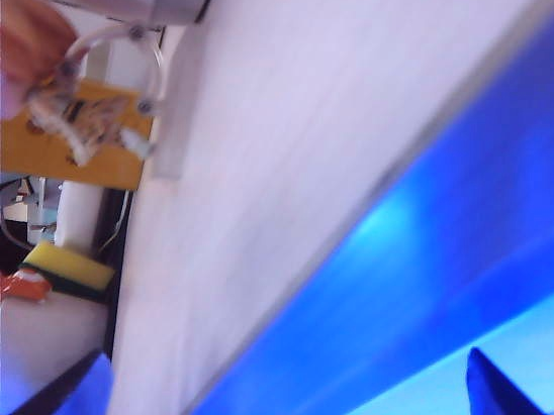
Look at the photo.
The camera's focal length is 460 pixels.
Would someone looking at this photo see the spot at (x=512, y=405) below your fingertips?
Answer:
yes
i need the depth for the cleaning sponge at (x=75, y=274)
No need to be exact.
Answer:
roughly 40 cm
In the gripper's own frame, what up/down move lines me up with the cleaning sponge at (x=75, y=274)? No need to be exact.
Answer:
down: 20 cm
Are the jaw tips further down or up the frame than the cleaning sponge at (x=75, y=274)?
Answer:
down
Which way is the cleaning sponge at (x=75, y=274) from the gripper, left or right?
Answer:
left
